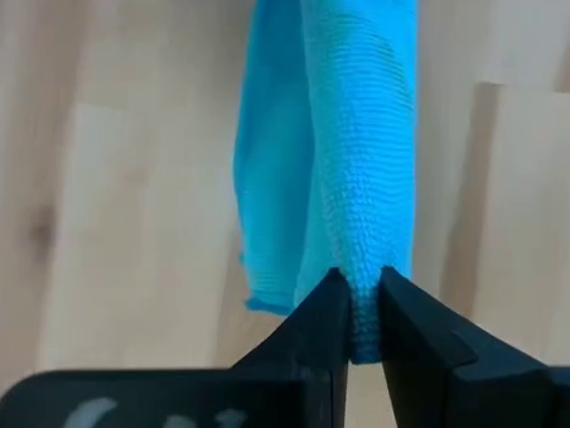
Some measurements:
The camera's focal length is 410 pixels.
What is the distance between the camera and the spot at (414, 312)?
The spot at (414, 312) sits about 0.075 m away.
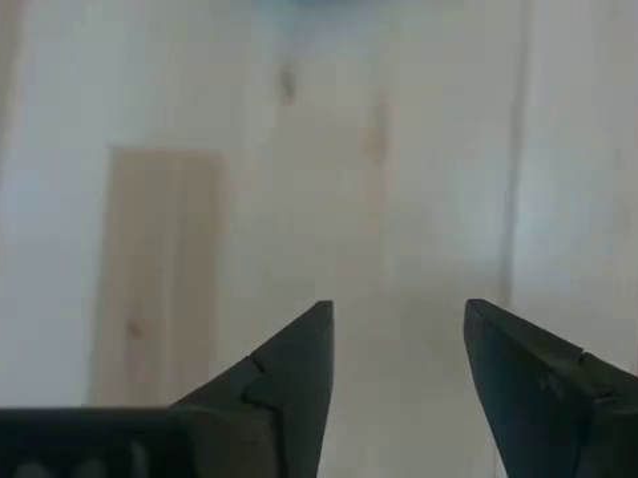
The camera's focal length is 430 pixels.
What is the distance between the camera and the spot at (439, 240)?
The spot at (439, 240) sits about 0.138 m away.
